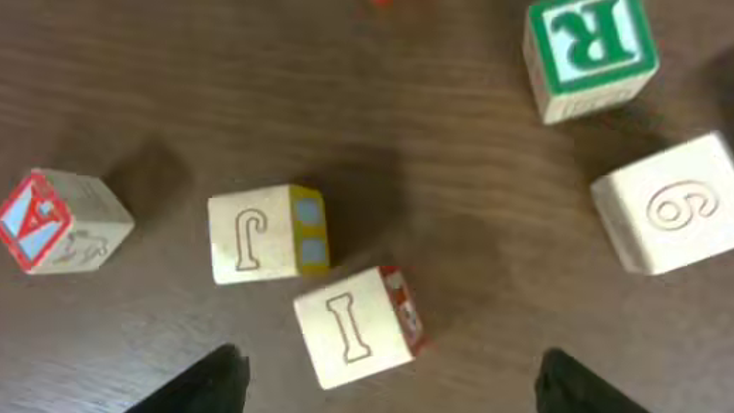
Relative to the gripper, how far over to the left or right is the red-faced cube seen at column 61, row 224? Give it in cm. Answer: Left 12 centimetres.
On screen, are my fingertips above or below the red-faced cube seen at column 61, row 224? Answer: Below.
